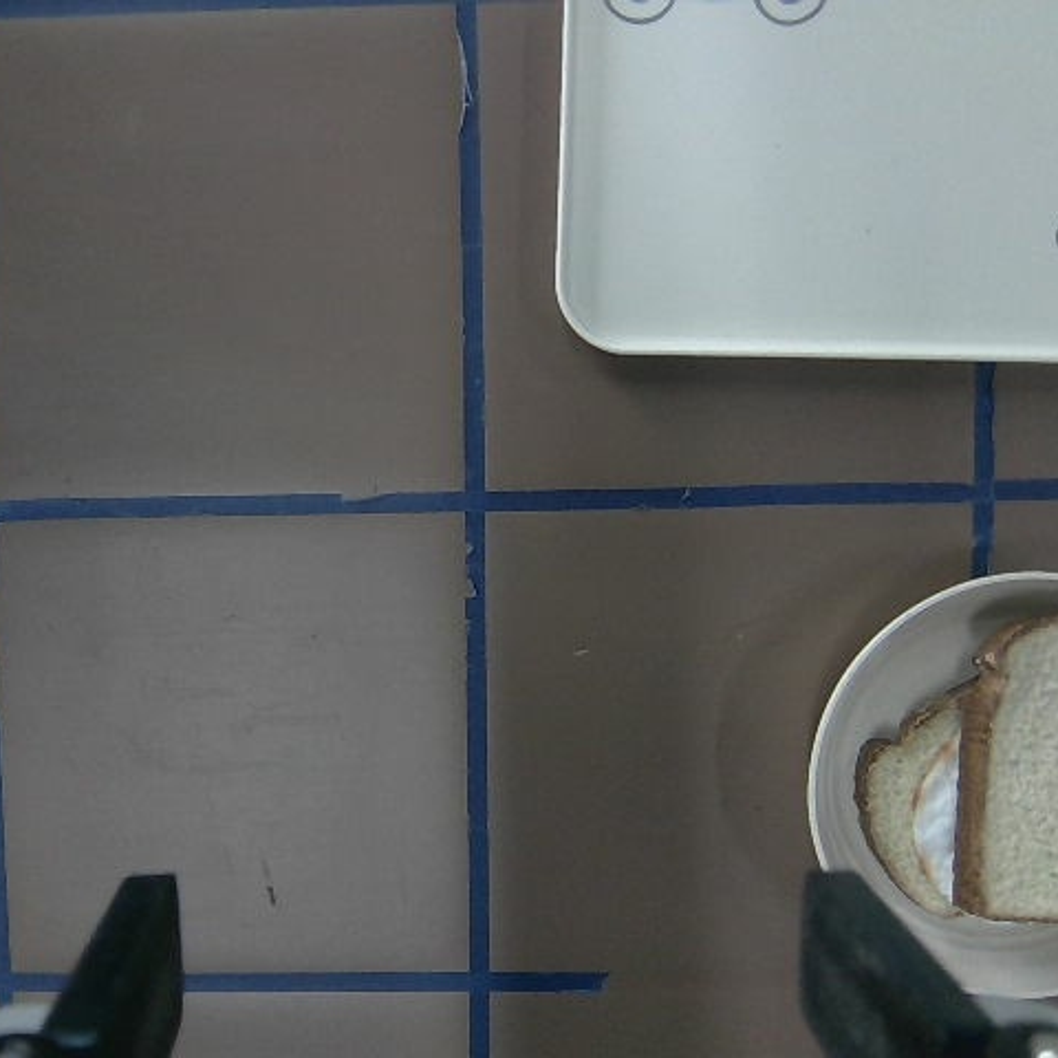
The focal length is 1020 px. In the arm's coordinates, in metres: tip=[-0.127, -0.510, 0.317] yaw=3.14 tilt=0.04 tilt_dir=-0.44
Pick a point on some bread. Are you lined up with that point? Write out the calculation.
Bread: at (1030, 726)
Going straight down, the gripper lands at: (453, 589)
Offset right in the picture ~ 0.254 m
Offset up in the picture ~ -0.058 m
Picture right, in the arm's axes = (cos(yaw), sin(yaw)) = (cos(3.14), sin(3.14)) = (-1.000, 0.002)
Picture up, in the arm's axes = (-sin(yaw), cos(yaw)) = (-0.002, -1.000)
Move = offset right * picture right + offset up * picture up = 0.254 * (-1.000, 0.002) + (-0.058) * (-0.002, -1.000) = (-0.254, 0.059) m
Target = tip + move = (-0.127, -0.510) + (-0.254, 0.059) = (-0.381, -0.451) m
Distance to move = sqrt((-0.254)**2 + 0.059**2) = 0.261 m
Lined up (within 0.02 m)? 0.261 >= 0.02, so no
